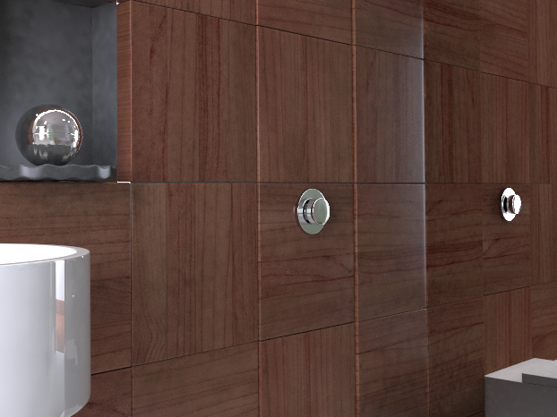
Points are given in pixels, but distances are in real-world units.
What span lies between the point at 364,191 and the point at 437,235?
289 mm

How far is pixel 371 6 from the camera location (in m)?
1.86

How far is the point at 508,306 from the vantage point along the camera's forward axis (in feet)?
6.25

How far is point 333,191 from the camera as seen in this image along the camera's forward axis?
1.77 metres

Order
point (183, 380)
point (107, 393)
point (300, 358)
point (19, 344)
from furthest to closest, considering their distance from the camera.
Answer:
point (300, 358) > point (183, 380) > point (107, 393) > point (19, 344)

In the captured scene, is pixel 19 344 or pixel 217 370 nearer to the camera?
pixel 19 344

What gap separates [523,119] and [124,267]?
1024mm

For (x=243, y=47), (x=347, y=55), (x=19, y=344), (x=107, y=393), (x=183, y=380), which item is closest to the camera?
(x=19, y=344)

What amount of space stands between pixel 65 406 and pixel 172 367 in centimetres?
62

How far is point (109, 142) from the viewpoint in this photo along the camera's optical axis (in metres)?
1.41

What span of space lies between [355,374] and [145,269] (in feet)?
2.17

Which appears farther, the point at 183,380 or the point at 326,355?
the point at 326,355

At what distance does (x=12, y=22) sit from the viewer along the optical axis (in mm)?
1317

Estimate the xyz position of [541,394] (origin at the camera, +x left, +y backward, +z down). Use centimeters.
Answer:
(-60, -186, 42)

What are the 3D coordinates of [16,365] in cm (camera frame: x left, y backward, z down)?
(25, -75, 15)

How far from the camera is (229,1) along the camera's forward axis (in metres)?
1.53

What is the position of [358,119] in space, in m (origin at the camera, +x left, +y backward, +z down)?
(-0.18, -1.83, -0.21)

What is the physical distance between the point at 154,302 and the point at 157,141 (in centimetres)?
29

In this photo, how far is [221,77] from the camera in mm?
1520

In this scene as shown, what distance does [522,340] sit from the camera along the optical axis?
188 cm

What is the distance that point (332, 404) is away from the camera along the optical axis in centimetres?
177

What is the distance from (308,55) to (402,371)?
81cm

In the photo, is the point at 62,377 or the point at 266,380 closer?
the point at 62,377
